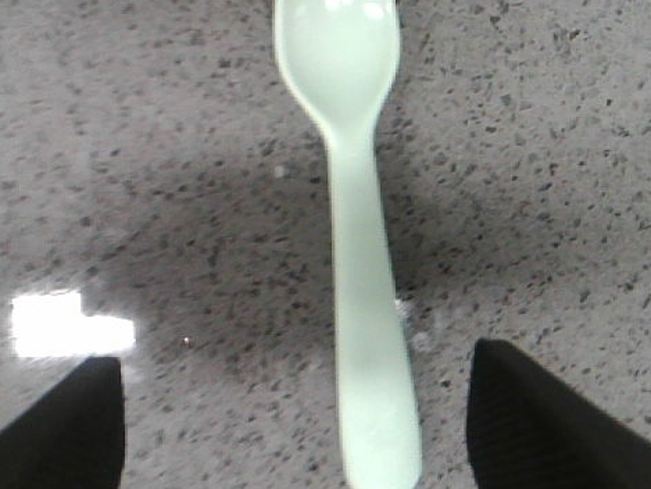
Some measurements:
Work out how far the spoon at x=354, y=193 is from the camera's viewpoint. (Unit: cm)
18.3 centimetres
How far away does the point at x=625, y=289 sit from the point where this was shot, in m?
0.206 metres
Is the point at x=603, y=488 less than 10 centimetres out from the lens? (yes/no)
Yes
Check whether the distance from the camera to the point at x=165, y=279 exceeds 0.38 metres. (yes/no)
No
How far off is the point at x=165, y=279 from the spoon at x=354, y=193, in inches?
2.3 inches
